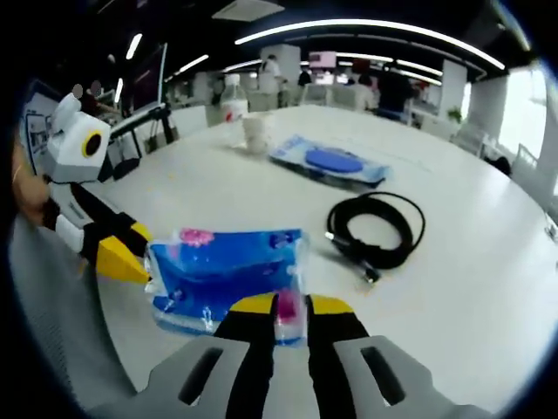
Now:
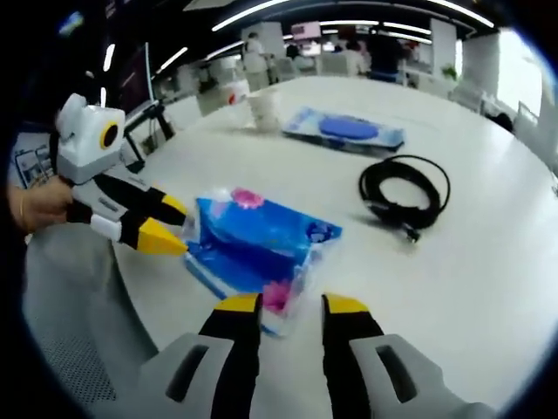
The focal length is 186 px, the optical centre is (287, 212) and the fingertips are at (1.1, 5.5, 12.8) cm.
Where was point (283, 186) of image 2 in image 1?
[255, 211]
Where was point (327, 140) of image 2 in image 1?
[308, 170]
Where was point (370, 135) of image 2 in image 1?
[354, 170]
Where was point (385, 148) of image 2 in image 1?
[365, 184]
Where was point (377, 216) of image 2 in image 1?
[339, 251]
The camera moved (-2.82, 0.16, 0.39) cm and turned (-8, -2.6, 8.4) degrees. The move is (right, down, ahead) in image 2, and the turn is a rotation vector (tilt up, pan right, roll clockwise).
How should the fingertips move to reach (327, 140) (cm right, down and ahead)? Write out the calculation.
In image 1: (308, 170)
Lens distortion: too large to triangulate
Depth by eye ≈ 26.8 cm
Right of the camera ≈ 6.2 cm
Down from the camera ≈ -11.3 cm
From the fingertips = (right, down, depth) − fingertips = (6.2, -11.3, 26.8) − (1.1, 5.5, 12.8) = (5.1, -16.8, 14.0) cm
Is that point where the fingertips would close? no
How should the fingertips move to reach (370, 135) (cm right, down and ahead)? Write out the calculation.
In image 1: (354, 170)
Lens distortion: too large to triangulate
Depth by eye ≈ 26.1 cm
Right of the camera ≈ 13.5 cm
Down from the camera ≈ -12.5 cm
From the fingertips = (right, down, depth) − fingertips = (13.5, -12.5, 26.1) − (1.1, 5.5, 12.8) = (12.4, -18.0, 13.3) cm
Is that point where the fingertips would close? no
